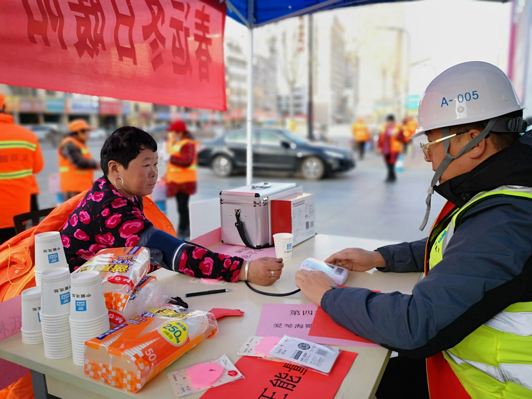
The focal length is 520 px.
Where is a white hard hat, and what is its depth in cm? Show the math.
Pixel: (466, 96)
Opposite edges: (418, 111), (511, 82)
Apparent size = √((511 - 418)² + (111 - 82)²) = 97 px
Real size ≈ 23.3 cm
Distance = focal length · real size / apparent size = 520 · 23.3 / 97 = 124.9 cm
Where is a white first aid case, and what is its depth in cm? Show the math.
Pixel: (249, 212)
Opposite edges: (224, 243), (274, 183)
Apparent size = √((274 - 224)² + (243 - 183)²) = 78 px
Real size ≈ 29.0 cm
Distance = focal length · real size / apparent size = 520 · 29.0 / 78 = 193.3 cm
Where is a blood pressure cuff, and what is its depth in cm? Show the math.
Pixel: (163, 248)
Opposite edges: (144, 231), (179, 261)
Apparent size = √((179 - 144)² + (261 - 231)²) = 46 px
Real size ≈ 13.9 cm
Distance = focal length · real size / apparent size = 520 · 13.9 / 46 = 157.1 cm
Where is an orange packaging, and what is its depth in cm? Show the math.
Pixel: (146, 345)
Opposite edges: (85, 373), (213, 314)
Apparent size = √((213 - 85)² + (373 - 314)²) = 141 px
Real size ≈ 29.7 cm
Distance = focal length · real size / apparent size = 520 · 29.7 / 141 = 109.5 cm
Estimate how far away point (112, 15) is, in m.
1.875
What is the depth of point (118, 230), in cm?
158.5
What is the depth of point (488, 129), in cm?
120.8
